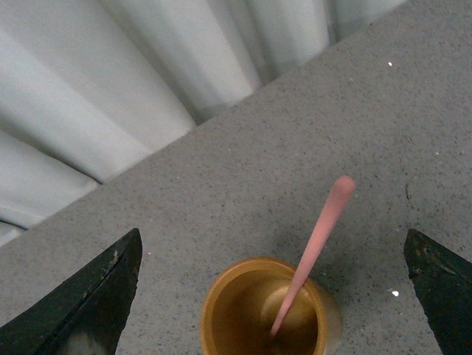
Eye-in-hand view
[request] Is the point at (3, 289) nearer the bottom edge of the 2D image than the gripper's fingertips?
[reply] yes
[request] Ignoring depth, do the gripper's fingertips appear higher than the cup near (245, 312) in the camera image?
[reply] yes
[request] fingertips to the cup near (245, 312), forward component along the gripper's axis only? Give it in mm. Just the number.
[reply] 91
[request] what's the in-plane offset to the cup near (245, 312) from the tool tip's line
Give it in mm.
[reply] 3 left, 166 down
